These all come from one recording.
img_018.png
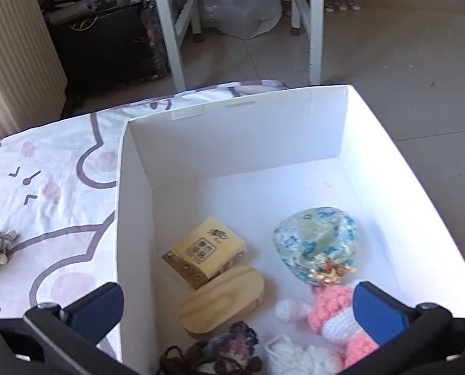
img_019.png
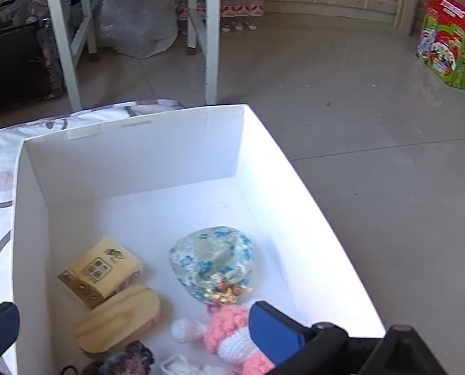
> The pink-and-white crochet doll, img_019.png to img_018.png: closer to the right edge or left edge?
Right edge.
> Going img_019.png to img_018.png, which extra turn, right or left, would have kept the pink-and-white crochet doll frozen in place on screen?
Right.
